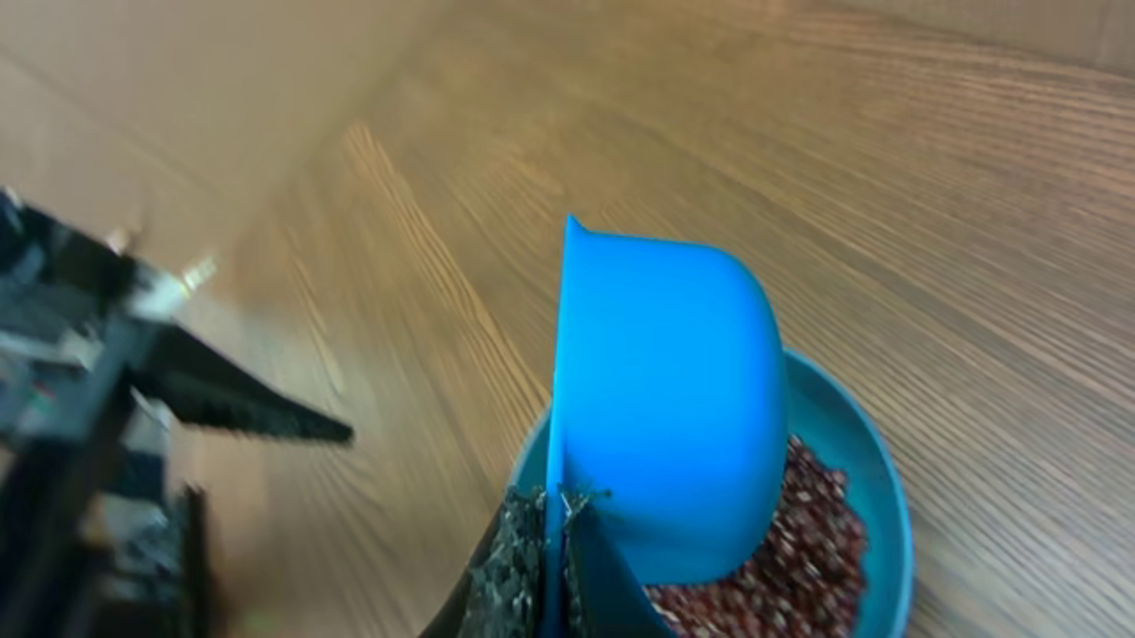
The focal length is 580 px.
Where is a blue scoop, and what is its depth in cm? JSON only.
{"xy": [667, 435], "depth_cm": 9.3}
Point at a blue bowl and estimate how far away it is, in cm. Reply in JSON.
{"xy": [829, 422], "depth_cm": 24.7}
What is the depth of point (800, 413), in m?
0.27
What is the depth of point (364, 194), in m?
0.73
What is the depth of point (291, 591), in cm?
46.9
